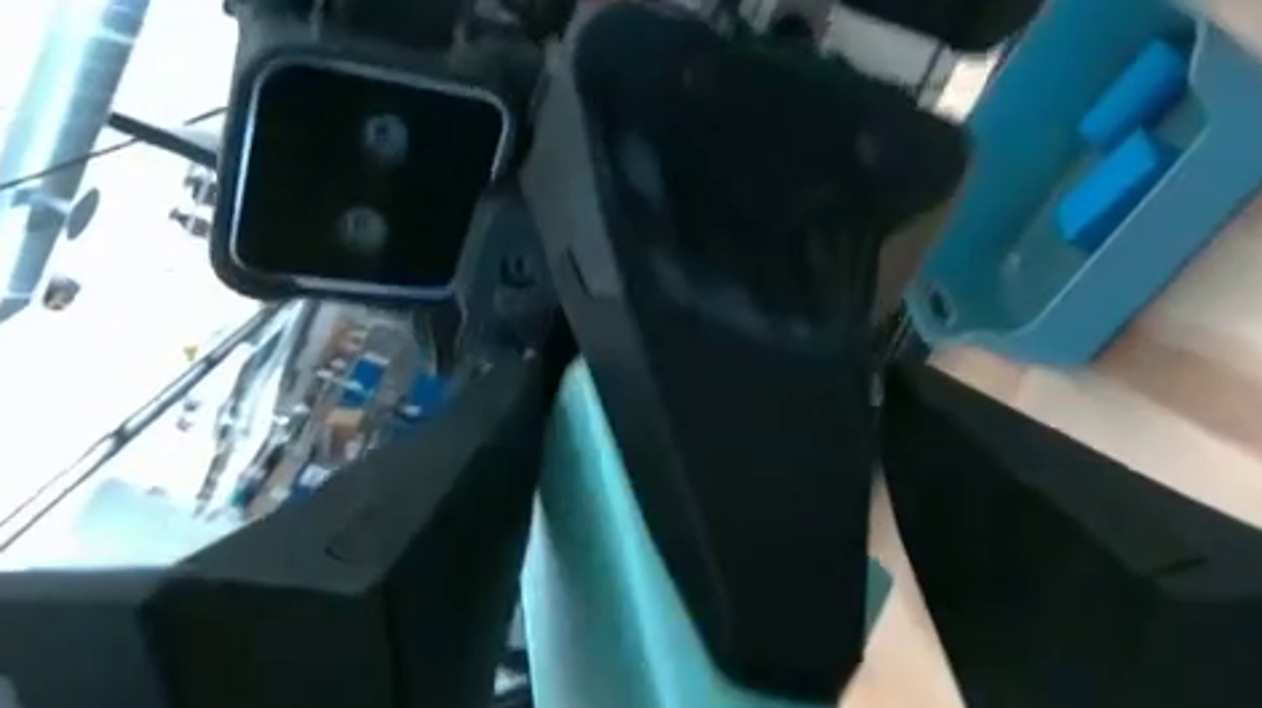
the teal bin at x=1017, y=271 z-depth: 21.0 in
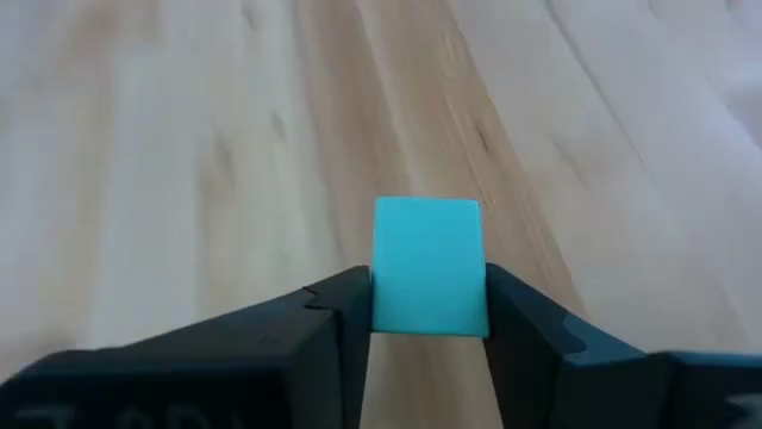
the cyan block z-depth: 3.8 in
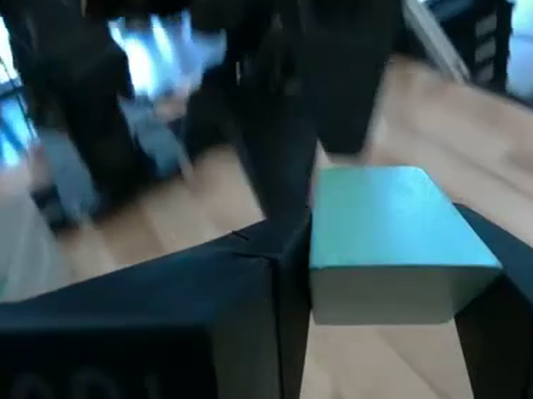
the block at x=404, y=264 z-depth: 2.9 in
